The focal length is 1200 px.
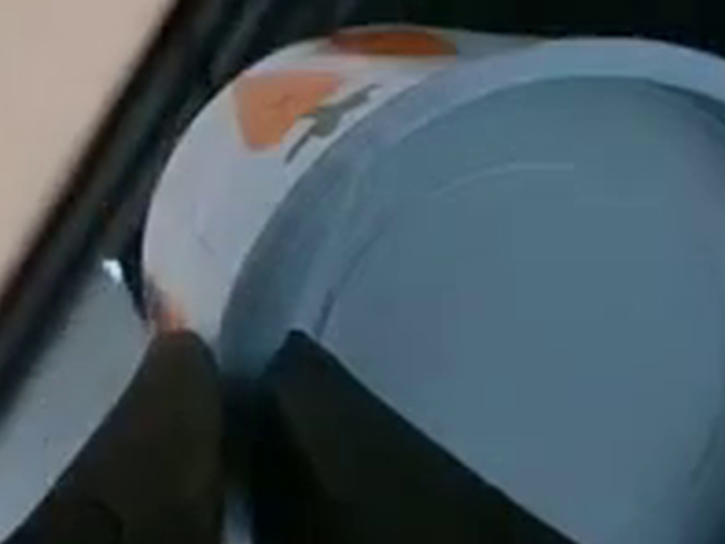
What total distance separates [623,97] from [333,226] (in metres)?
0.035

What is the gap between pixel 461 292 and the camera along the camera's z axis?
0.129 meters

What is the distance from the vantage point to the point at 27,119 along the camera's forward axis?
255 mm

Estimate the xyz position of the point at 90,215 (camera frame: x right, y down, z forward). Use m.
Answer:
(-0.073, -0.015, 0.313)

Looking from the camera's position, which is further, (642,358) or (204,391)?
(642,358)

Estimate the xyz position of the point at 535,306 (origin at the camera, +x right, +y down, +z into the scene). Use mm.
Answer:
(17, 3, 132)

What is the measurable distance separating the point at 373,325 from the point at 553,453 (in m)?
0.026

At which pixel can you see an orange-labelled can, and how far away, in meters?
(583, 325), 0.135 meters

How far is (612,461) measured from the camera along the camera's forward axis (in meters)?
0.140

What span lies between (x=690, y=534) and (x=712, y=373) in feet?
0.061

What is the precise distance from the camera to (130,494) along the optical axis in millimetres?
73

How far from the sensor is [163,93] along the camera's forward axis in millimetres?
323

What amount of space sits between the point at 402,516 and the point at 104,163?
252 mm

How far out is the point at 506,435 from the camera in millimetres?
136

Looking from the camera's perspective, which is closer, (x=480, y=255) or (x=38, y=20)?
(x=480, y=255)

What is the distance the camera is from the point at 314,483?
7.9 centimetres

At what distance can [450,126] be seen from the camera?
0.401 ft

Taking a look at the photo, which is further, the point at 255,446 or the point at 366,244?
the point at 366,244
